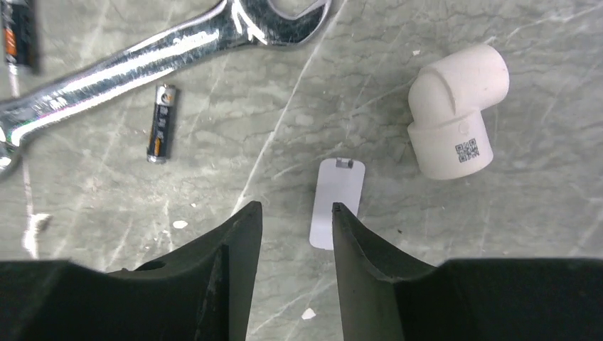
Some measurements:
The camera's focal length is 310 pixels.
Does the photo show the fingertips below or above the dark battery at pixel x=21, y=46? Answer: below
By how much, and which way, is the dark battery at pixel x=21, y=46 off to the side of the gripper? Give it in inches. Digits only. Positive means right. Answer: -5.2
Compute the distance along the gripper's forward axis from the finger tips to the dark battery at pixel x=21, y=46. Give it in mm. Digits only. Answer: 59
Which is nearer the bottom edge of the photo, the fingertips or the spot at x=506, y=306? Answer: the spot at x=506, y=306
